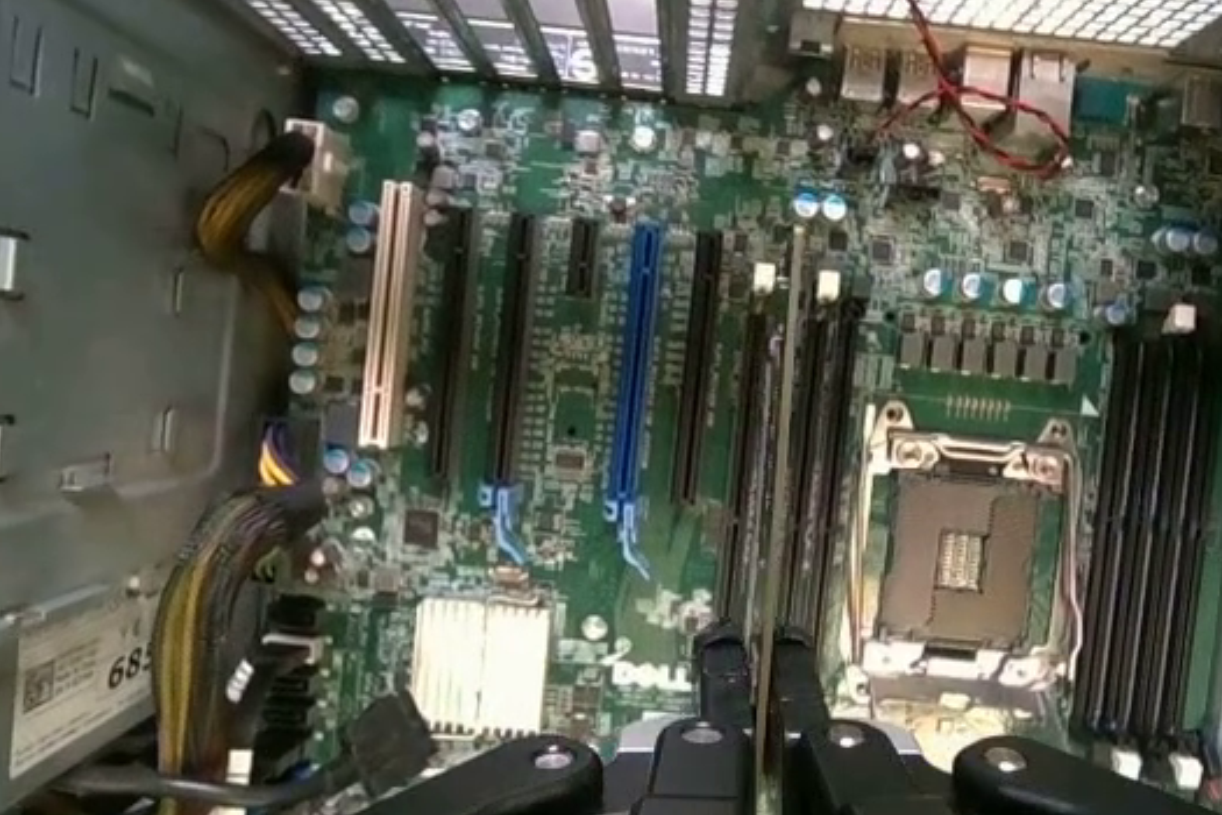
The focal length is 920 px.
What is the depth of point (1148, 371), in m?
0.305
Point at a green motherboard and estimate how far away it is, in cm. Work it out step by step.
Position in the image: (669, 306)
Opposite edges: (289, 412), (1104, 407)
Apparent size = √((1104 - 289)² + (412 - 407)²) = 815 px
Actual size ≈ 27.6 cm
Distance = focal length · actual size / apparent size = 920 · 27.6 / 815 = 31.2 cm
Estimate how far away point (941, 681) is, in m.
0.304
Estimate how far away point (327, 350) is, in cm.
30.6
